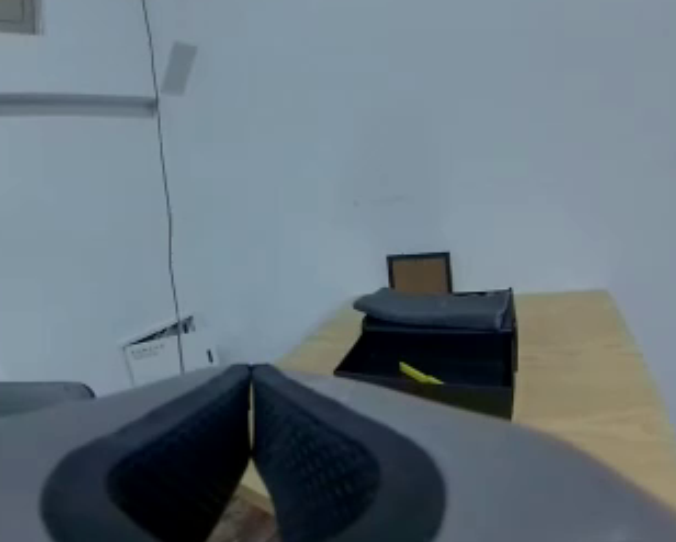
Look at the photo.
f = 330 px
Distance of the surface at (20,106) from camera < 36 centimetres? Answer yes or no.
No
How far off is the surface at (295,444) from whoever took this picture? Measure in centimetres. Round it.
About 9 centimetres.
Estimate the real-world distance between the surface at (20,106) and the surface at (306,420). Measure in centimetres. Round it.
About 107 centimetres, straight-line.
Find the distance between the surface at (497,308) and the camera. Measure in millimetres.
Its depth is about 511 millimetres.
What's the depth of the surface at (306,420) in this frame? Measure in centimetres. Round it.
Roughly 9 centimetres.
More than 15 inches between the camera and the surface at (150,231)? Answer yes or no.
Yes
